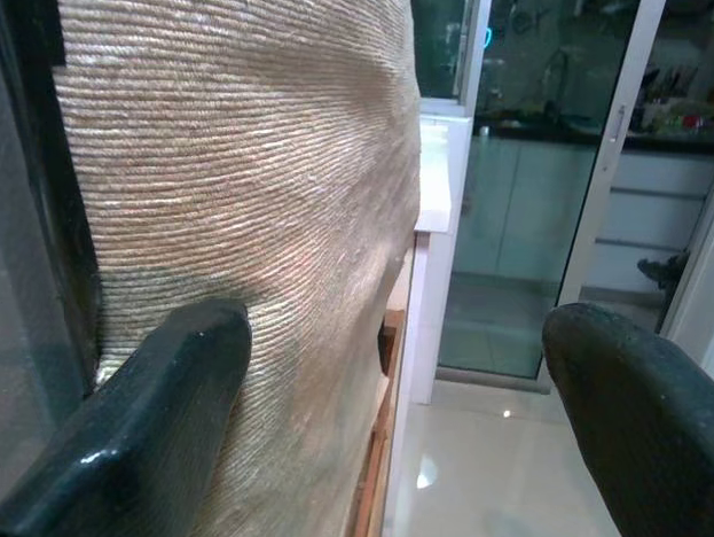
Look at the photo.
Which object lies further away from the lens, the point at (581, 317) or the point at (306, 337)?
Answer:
The point at (306, 337) is more distant.
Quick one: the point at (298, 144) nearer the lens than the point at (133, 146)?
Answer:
No.
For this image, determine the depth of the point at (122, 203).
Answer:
Depth: 8.6 cm.
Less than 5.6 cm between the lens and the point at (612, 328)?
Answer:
No.
